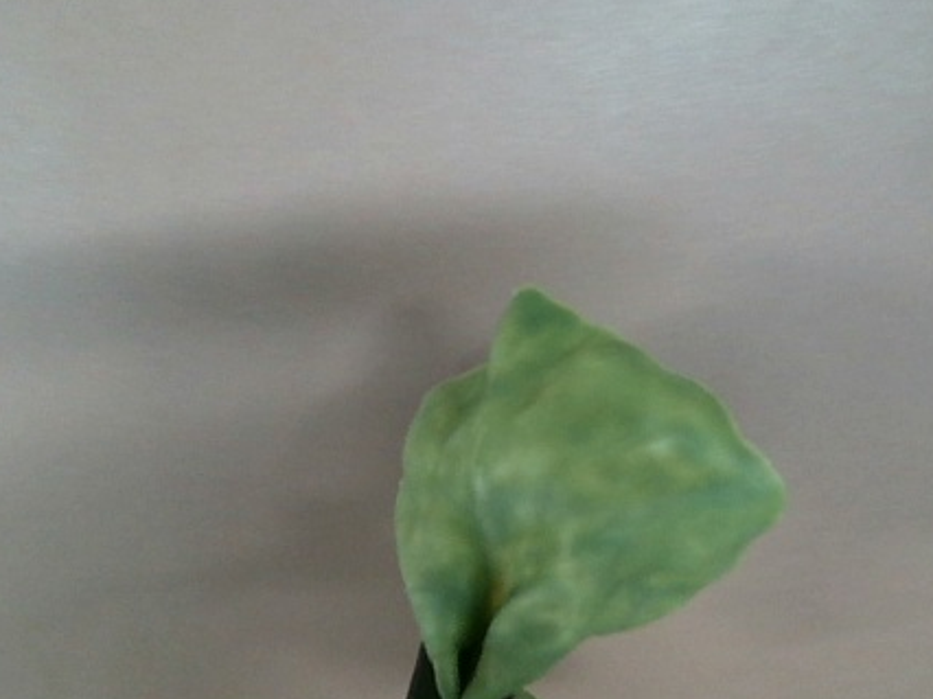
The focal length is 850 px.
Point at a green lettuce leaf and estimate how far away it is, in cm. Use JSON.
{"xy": [579, 489], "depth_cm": 14.6}
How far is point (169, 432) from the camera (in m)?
0.247
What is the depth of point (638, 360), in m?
0.154
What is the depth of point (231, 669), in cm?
26.7
